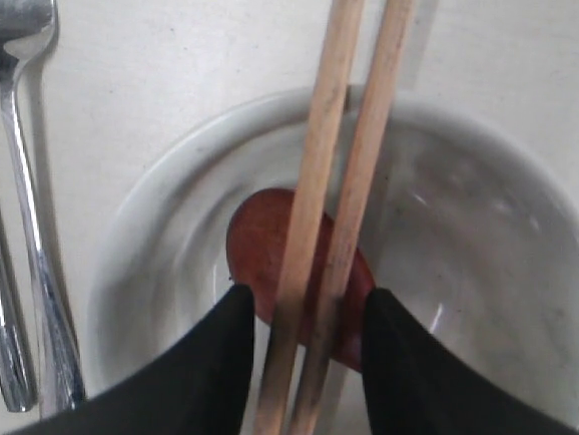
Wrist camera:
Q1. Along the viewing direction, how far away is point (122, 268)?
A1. 128 millimetres

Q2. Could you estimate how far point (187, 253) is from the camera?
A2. 159 millimetres

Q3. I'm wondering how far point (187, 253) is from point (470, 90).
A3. 104 millimetres

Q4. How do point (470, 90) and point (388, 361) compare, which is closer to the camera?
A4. Point (388, 361)

